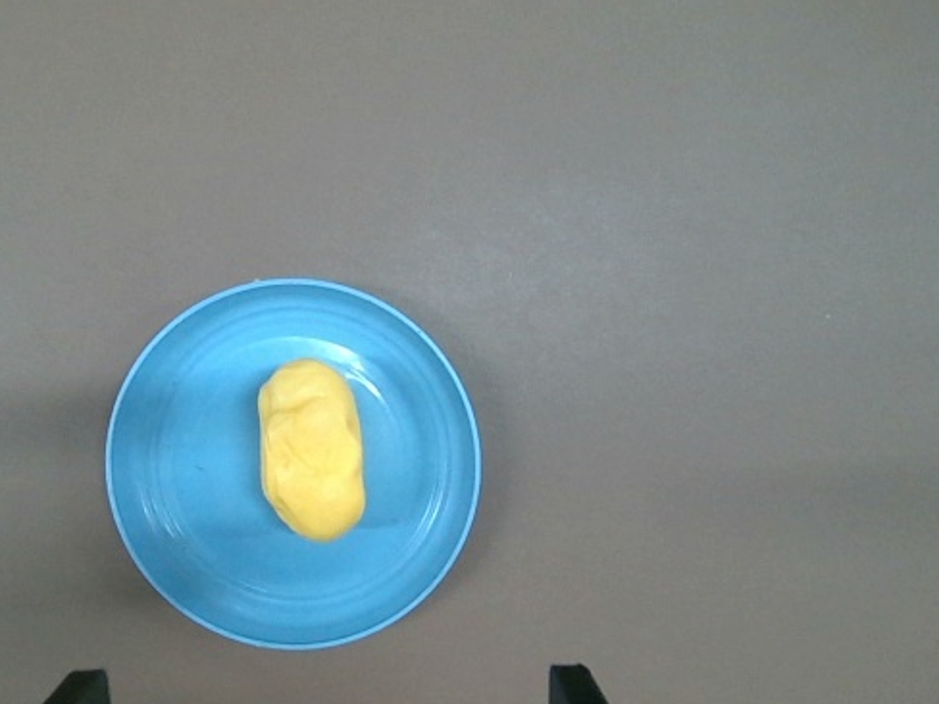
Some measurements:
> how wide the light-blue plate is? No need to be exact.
About 196 mm across.
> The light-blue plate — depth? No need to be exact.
I'd estimate 408 mm.
